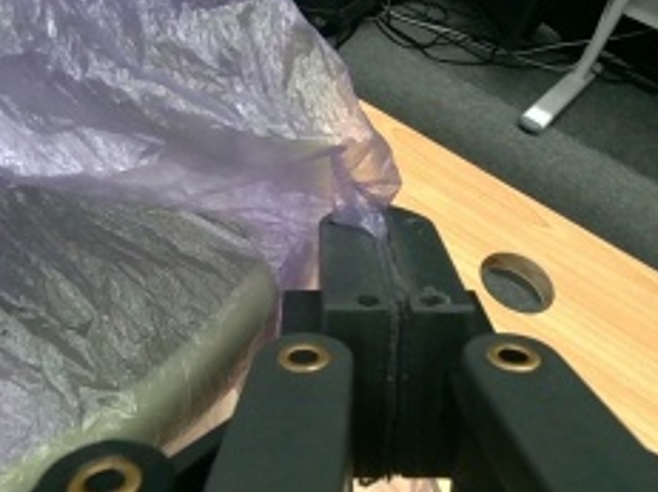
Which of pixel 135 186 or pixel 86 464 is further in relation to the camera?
pixel 135 186

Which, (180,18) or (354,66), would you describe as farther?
(354,66)

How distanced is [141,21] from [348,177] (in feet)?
0.25

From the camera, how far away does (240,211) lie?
0.444 ft

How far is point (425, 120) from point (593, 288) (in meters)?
1.27

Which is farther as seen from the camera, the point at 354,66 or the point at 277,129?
the point at 354,66

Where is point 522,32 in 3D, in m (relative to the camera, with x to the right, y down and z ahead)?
(0.539, -0.596, 1.697)

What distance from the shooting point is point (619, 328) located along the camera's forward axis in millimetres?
395

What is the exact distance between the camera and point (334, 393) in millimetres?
66

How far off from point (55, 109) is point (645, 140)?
6.224ft

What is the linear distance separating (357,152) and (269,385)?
78mm

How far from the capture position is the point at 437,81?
1768 millimetres

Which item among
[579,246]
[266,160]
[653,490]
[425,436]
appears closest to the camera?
[653,490]

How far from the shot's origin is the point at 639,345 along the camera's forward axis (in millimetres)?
389

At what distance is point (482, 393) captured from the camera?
69 millimetres

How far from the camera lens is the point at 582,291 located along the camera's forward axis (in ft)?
1.34

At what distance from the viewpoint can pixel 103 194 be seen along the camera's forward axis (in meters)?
0.14

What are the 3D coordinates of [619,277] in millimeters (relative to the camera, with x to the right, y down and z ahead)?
(197, 21, 425)

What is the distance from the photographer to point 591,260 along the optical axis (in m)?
0.43

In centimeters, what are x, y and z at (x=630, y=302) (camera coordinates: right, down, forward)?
(19.8, 3.7, 41.0)

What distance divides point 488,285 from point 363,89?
1.35 meters

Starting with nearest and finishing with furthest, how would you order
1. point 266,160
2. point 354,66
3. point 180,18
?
point 266,160
point 180,18
point 354,66
